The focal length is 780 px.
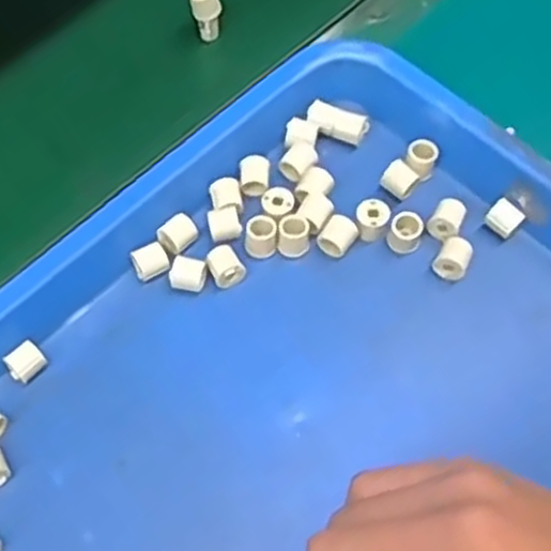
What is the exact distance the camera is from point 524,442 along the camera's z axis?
1.471 feet

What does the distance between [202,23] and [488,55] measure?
0.622 m

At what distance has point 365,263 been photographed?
0.497 meters

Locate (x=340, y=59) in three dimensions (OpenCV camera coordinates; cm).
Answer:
(4.2, -14.0, 53.7)

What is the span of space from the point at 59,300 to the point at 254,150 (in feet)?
0.530

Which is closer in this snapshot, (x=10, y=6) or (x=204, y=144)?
(x=204, y=144)

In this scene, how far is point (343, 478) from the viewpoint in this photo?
432mm

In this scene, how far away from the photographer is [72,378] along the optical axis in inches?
18.13

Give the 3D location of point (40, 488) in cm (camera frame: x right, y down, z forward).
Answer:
(-13.5, 12.2, 43.0)

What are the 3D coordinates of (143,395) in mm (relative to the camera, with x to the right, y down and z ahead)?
(-79, 72, 458)

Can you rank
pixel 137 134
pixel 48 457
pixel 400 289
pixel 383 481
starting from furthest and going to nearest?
pixel 137 134
pixel 400 289
pixel 48 457
pixel 383 481

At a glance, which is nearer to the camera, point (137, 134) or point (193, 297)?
point (193, 297)

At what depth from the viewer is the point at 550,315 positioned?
48.6cm

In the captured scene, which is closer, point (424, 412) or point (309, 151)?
point (424, 412)

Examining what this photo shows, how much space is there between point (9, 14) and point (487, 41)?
24.74 inches

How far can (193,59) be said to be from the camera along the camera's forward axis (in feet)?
1.962

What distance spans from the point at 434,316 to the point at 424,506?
23.8cm

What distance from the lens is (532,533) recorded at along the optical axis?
24.5 cm

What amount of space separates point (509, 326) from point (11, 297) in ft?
1.004

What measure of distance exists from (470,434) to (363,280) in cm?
11.3

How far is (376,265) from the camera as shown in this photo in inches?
19.57

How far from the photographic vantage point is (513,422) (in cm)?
45.4

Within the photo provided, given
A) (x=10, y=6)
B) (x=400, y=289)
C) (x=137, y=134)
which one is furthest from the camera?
(x=10, y=6)
